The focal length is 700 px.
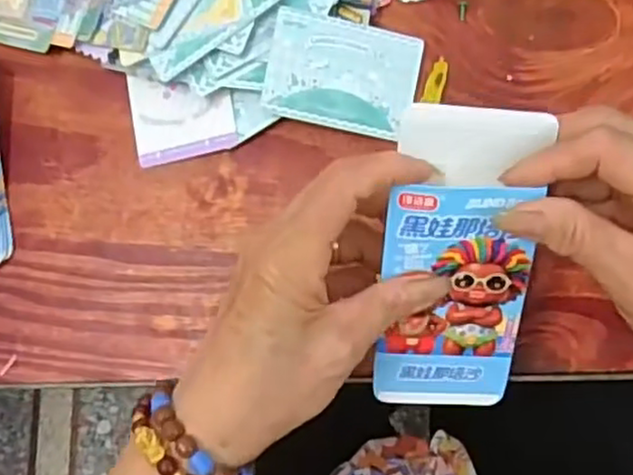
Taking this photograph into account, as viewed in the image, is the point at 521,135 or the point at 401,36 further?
the point at 401,36

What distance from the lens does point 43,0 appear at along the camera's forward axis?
1.440 feet

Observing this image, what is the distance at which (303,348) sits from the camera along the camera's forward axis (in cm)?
27.3

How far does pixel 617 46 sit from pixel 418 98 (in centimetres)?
11.8

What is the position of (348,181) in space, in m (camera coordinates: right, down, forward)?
(0.012, -0.021, 0.265)

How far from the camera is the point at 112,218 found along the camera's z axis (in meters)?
0.43

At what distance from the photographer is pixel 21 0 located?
0.44 metres

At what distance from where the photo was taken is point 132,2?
16.41 inches

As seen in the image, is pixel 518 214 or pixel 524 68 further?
pixel 524 68

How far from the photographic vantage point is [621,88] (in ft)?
1.29

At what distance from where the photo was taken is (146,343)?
0.41 m

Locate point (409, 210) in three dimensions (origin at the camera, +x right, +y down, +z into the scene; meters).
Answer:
(0.039, -0.011, 0.289)

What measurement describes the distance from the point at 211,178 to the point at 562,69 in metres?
0.21

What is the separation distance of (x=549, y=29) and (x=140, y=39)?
0.24 m

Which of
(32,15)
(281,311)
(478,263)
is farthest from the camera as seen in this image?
(32,15)

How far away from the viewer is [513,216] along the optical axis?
280mm

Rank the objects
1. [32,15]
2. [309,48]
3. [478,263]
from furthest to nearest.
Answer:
[32,15]
[309,48]
[478,263]

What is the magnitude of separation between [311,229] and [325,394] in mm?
69

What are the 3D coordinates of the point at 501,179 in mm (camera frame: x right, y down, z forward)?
(79, -25, 294)

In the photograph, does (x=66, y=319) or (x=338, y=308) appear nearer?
(x=338, y=308)

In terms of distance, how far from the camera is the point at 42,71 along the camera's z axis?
0.44 meters

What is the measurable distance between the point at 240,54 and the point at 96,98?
0.325 ft

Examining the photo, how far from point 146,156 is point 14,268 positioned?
0.10 m
